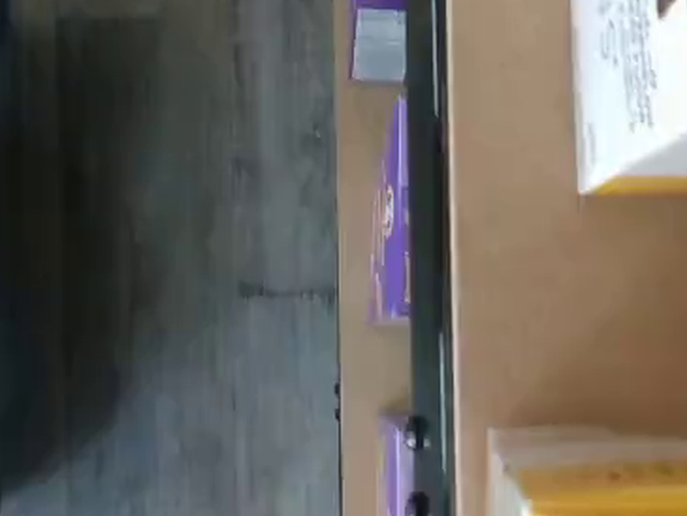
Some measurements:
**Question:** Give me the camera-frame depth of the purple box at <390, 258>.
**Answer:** 73.4 centimeters

